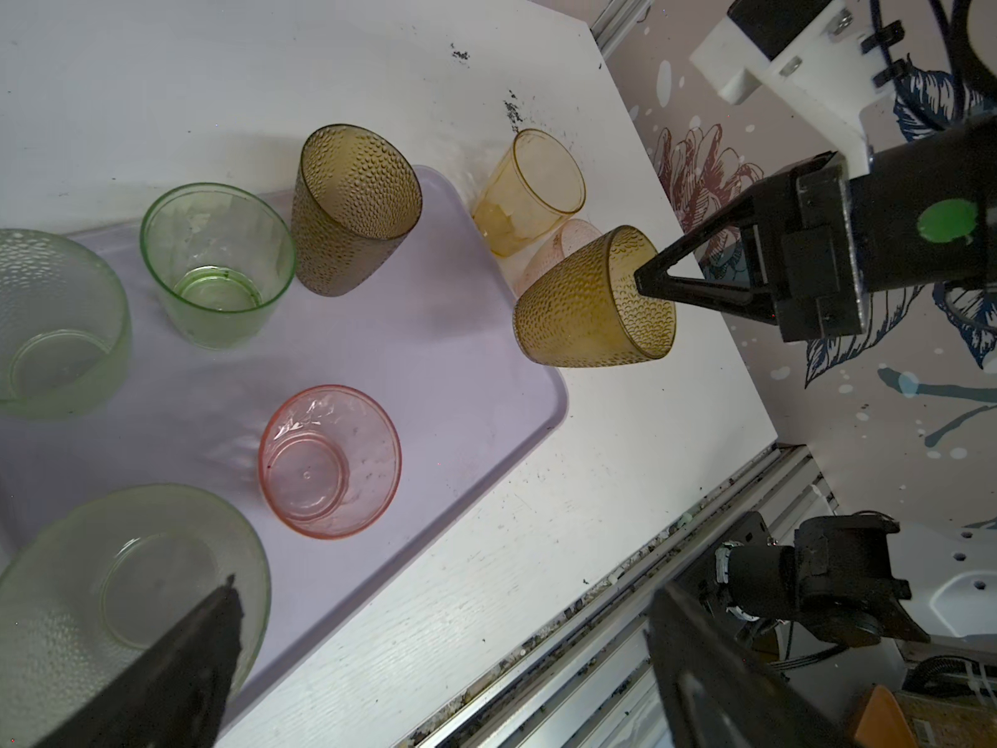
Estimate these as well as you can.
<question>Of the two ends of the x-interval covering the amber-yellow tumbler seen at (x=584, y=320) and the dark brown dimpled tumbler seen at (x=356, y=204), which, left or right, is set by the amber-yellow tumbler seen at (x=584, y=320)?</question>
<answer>Right</answer>
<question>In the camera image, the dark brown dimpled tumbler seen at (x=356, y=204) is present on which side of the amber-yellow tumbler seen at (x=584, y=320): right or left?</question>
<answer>Left</answer>
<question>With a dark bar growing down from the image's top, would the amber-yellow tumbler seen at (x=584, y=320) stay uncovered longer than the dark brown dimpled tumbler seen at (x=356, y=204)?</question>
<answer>Yes</answer>
